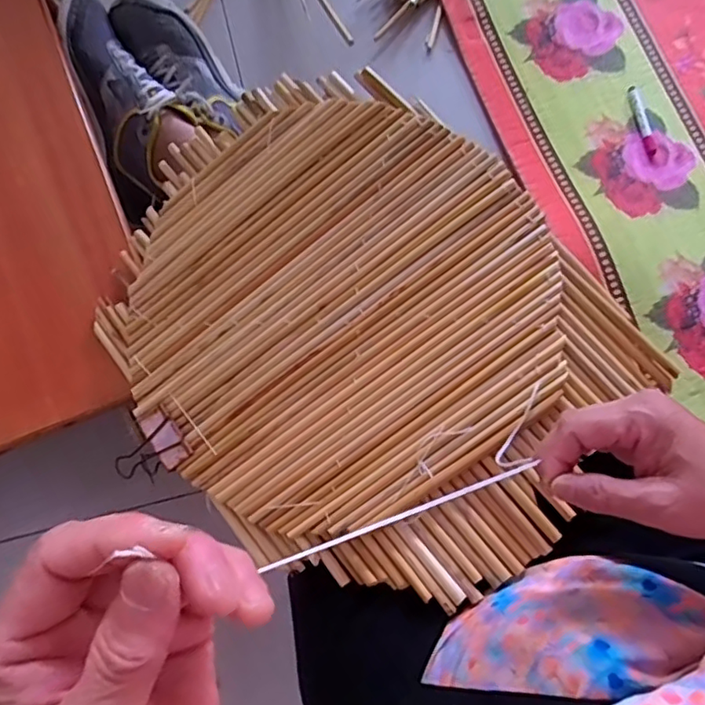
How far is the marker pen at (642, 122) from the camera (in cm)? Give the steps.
Edge pixels: (631, 86), (653, 157)
Actual span parallel to the image plane ≈ 10.7 cm
Apparent span = √((653 - 631)² + (157 - 86)²) = 74 px
Focal length ≈ 580 px
Depth = focal length × actual span / apparent span = 580 × 10.7 / 74 = 83.9 cm
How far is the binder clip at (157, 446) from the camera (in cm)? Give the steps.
Edge pixels: (116, 456), (188, 456)
Actual span parallel to the image plane ≈ 6.0 cm
Apparent span = 188 - 116 = 72 px
Depth = focal length × actual span / apparent span = 580 × 6.0 / 72 = 48.3 cm
